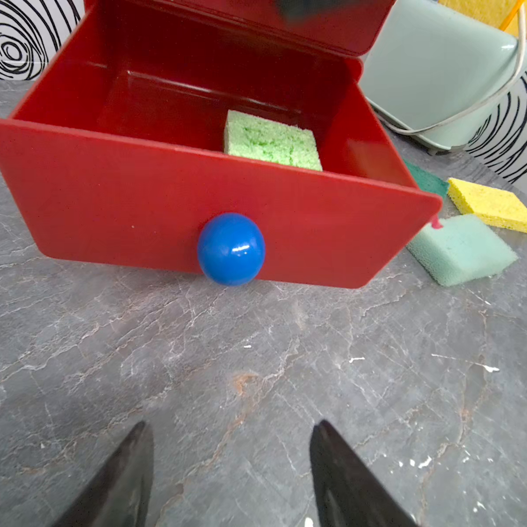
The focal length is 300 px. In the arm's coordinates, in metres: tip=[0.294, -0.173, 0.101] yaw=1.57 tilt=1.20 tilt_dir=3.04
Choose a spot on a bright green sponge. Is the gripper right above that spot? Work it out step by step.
Bright green sponge: at (264, 139)
Spot straight below the gripper: (188, 478)
Offset right in the image ≈ 0.023 m
Offset up in the image ≈ 0.174 m
Image right, in the arm's axes = (cos(yaw), sin(yaw)) = (cos(1.57), sin(1.57)) = (0.001, 1.000)
Image up, in the arm's axes = (-sin(yaw), cos(yaw)) = (-1.000, 0.001)
Move = offset right · image right + offset up · image up = 0.023 · (0.001, 1.000) + 0.174 · (-1.000, 0.001) = (-0.174, 0.023) m
New position = tip + move = (0.294, -0.173) + (-0.174, 0.023) = (0.120, -0.150) m
Distance to move = √((-0.174)² + 0.023²) = 0.176 m
Lined up (within 0.02 m)? 0.176 ≥ 0.02, so no
